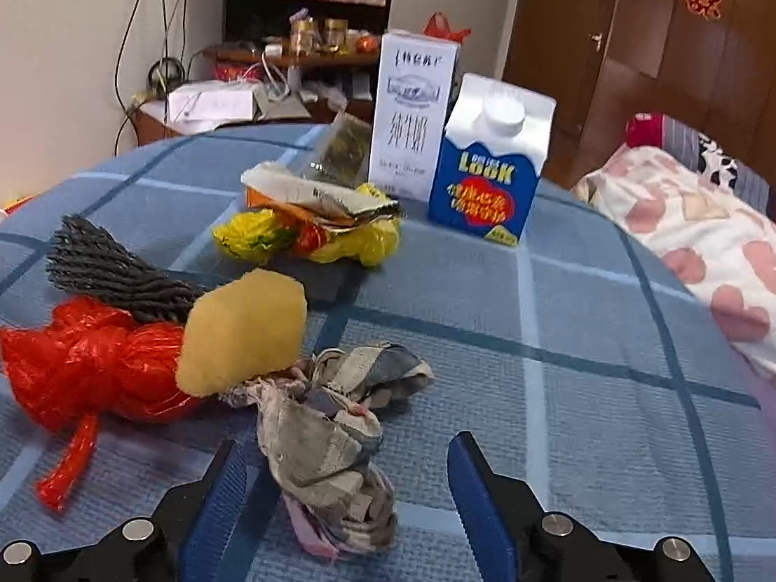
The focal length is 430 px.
which is smaller irl, the yellow sponge or the milk carton at pixel x=497, y=133
the yellow sponge
In the wrist camera image, does the yellow sponge need to be moved right or left to be at the milk carton at pixel x=497, y=133?
right
From the yellow sponge, is the milk carton at pixel x=497, y=133 down or up in the frame?
up
Which way, closer to the camera or farther from it, must the milk carton at pixel x=497, y=133 be carried to arrive at the yellow sponge?
closer
